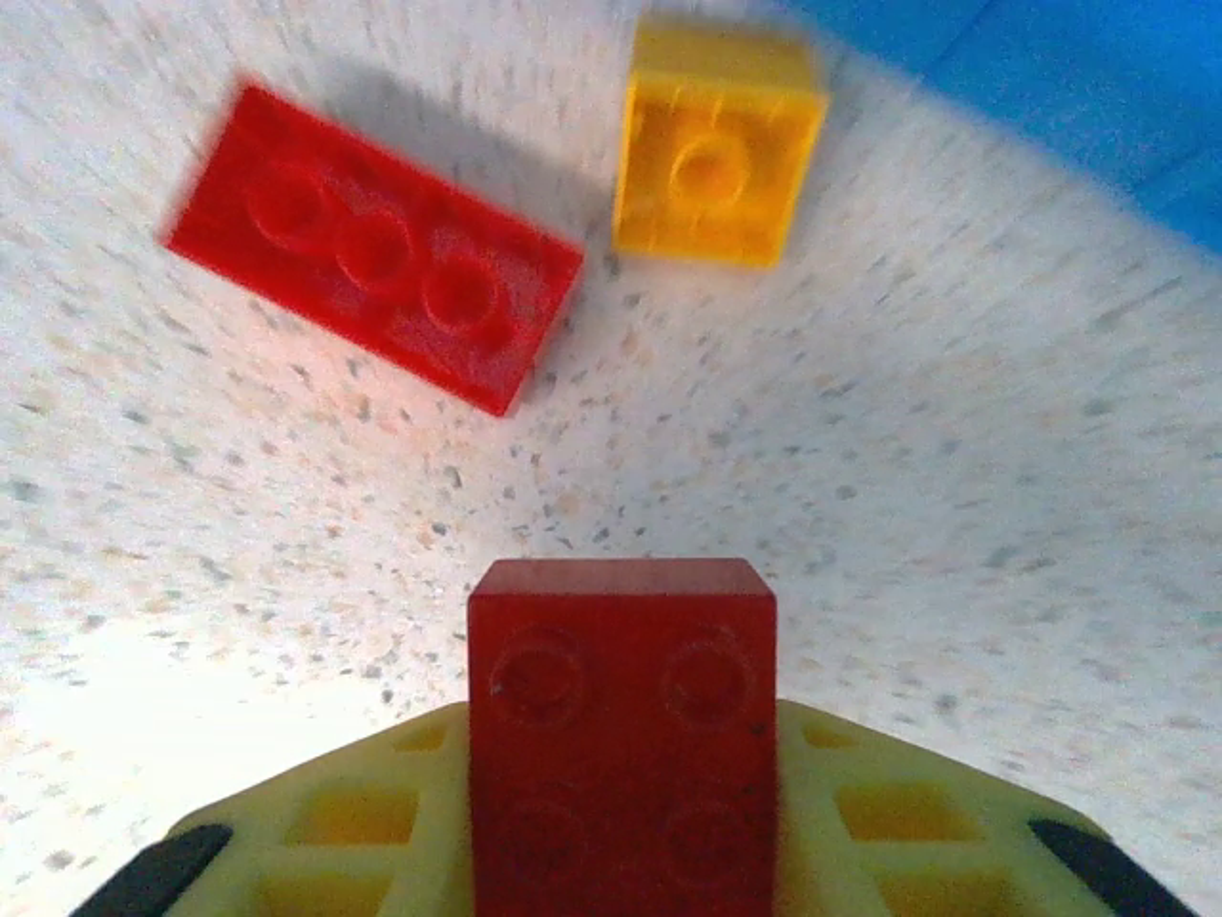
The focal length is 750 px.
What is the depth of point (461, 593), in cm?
14.8
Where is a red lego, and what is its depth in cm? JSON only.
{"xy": [308, 214], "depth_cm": 12.3}
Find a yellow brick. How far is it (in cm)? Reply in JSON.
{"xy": [728, 100], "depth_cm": 11.7}
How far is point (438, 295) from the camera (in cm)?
12.4
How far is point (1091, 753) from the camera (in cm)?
15.3
